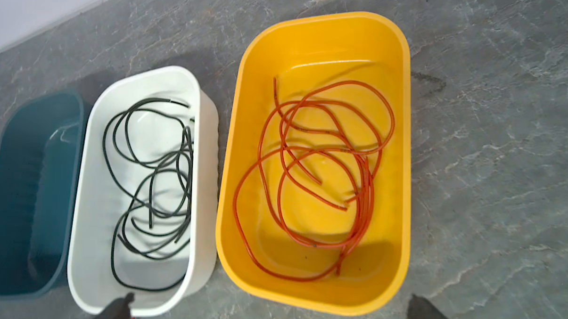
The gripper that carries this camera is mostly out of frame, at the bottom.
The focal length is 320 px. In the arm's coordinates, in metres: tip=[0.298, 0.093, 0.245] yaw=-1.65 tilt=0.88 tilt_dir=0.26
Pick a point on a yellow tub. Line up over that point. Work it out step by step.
Yellow tub: at (312, 52)
Where the gripper would land: (358, 275)
Error right in the picture ≈ -0.024 m
Error up in the picture ≈ 0.216 m
Picture right, in the arm's axes = (cos(yaw), sin(yaw)) = (cos(-1.65), sin(-1.65)) = (-0.079, -0.997)
Picture up, in the arm's axes = (-sin(yaw), cos(yaw)) = (0.997, -0.079)
Move = error right · picture right + error up · picture up = -0.024 · (-0.079, -0.997) + 0.216 · (0.997, -0.079) = (0.217, 0.007) m
Target = tip + move = (0.298, 0.093) + (0.217, 0.007) = (0.515, 0.100) m
Distance to move = √(0.217² + 0.007²) = 0.217 m
Lined up already (within 0.02 m)? 0.217 ≥ 0.02, so no
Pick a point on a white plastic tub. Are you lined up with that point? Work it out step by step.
White plastic tub: at (101, 203)
Where the gripper would land: (358, 275)
Error right in the picture ≈ -0.294 m
Error up in the picture ≈ 0.076 m
Picture right, in the arm's axes = (cos(yaw), sin(yaw)) = (cos(-1.65), sin(-1.65)) = (-0.079, -0.997)
Picture up, in the arm's axes = (-sin(yaw), cos(yaw)) = (0.997, -0.079)
Move = error right · picture right + error up · picture up = -0.294 · (-0.079, -0.997) + 0.076 · (0.997, -0.079) = (0.099, 0.287) m
Target = tip + move = (0.298, 0.093) + (0.099, 0.287) = (0.397, 0.380) m
Distance to move = √(0.099² + 0.287²) = 0.304 m
Lined up (within 0.02 m)? 0.304 ≥ 0.02, so no
